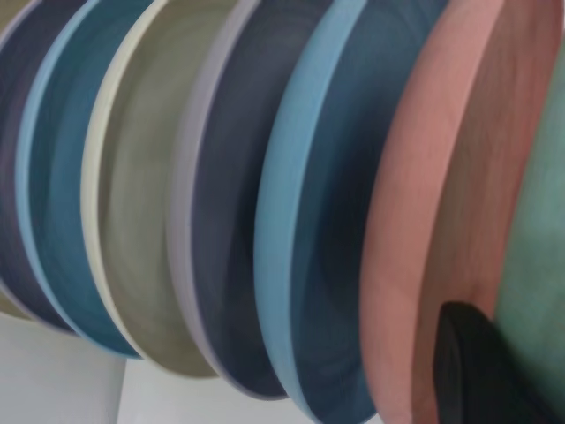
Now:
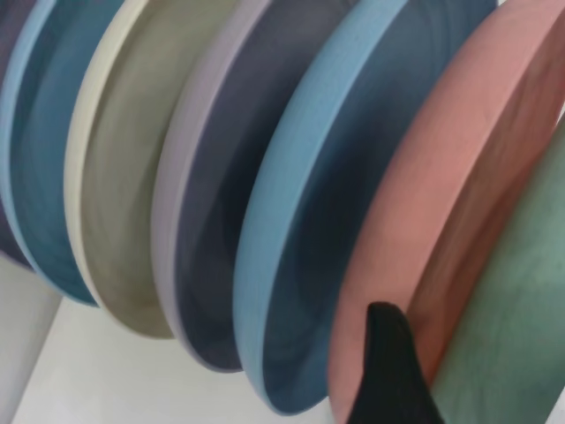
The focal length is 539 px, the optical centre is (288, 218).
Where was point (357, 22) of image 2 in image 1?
[315, 51]
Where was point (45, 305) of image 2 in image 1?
[109, 356]
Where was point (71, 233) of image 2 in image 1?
[103, 298]
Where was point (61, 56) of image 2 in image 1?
[62, 136]
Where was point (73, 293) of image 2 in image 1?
[121, 349]
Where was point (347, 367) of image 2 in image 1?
[377, 380]
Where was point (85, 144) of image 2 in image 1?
[95, 216]
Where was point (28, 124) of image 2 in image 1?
[46, 204]
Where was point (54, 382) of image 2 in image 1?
out of view
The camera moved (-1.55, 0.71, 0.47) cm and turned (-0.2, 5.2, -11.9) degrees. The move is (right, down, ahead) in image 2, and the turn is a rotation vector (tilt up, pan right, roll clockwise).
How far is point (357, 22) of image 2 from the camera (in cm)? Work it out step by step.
Match in image 1: (315, 51)
Lens distortion: small
Without the rotation = (315, 51) rotated by (0.2, -5.2, 11.9) degrees = (300, 54)
Parallax in x = 300 - 357 = -57 px
Pixels from centre = 300 - 288 = 12 px
Depth = (focal length * move right - pixels from centre * move ahead) / parallax = (539 * (-1.55) - 12 * 0.47) / (-57) = (-835.45 - 5.64) / (-57) = -841.09 / (-57) = 14.8 cm
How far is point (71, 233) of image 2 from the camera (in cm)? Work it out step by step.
Match in image 1: (103, 298)
Lens distortion: small
Without the rotation = (103, 298) rotated by (0.2, -5.2, 11.9) degrees = (34, 253)
Parallax in x = 34 - 71 = -37 px
Pixels from centre = 34 - 288 = -254 px
Depth = (focal length * move right - pixels from centre * move ahead) / parallax = (539 * (-1.55) - (-254) * 0.47) / (-37) = (-835.45 - (-119.38)) / (-37) = -716.07 / (-37) = 19.4 cm
